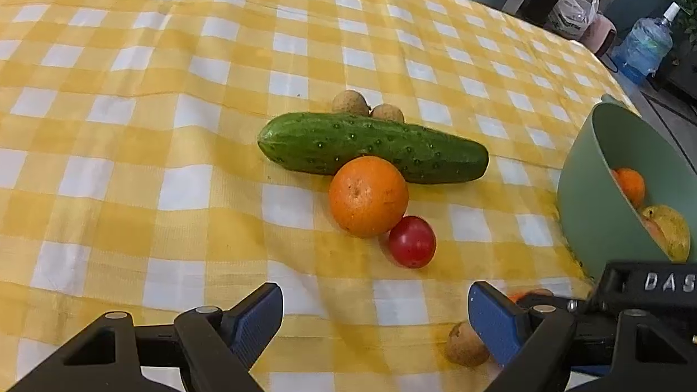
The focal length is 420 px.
Prompt: Is the cherry tomato at (412,241) more than 4 cm in width?
Response: no

Prompt: Is the orange at (368,196) more than 2 cm in width?
Response: yes

Prompt: What's the as-the-crow-flies distance from the cherry tomato at (412,241) to the table at (93,52)?
Response: 26 cm

